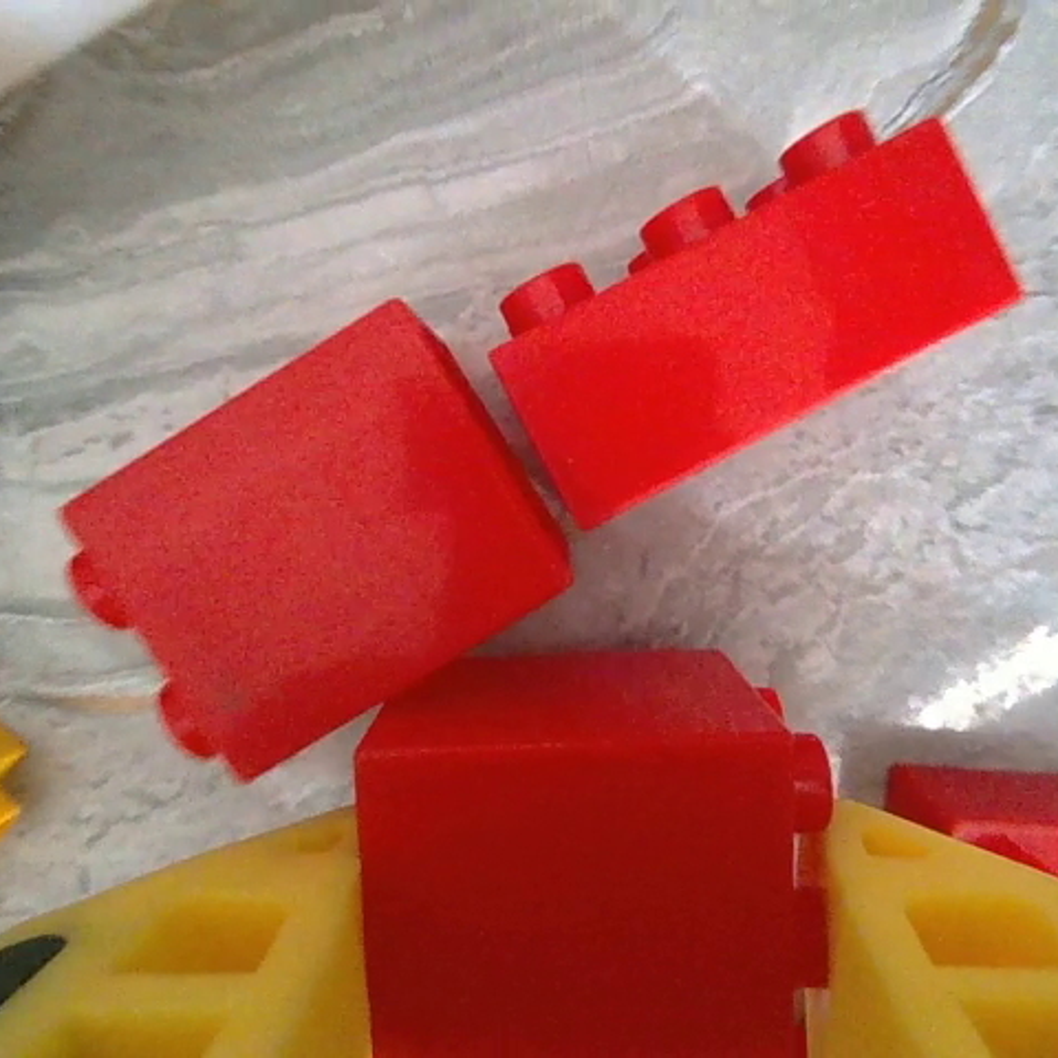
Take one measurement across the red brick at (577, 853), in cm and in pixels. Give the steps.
True span ≈ 4.2 cm
Edge pixels: (360, 853), (823, 853)
Span in the image = 823 - 360 = 463 px
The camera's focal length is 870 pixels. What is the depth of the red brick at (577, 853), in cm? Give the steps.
Distance = focal length · true span / span in the image = 870 · 4.2 / 463 = 7.9 cm
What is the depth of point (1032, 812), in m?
0.103
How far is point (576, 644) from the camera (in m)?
0.115
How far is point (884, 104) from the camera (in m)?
0.110
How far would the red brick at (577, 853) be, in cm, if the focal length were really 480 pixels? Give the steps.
Distance = focal length · true span / span in the image = 480 · 4.2 / 463 = 4.4 cm
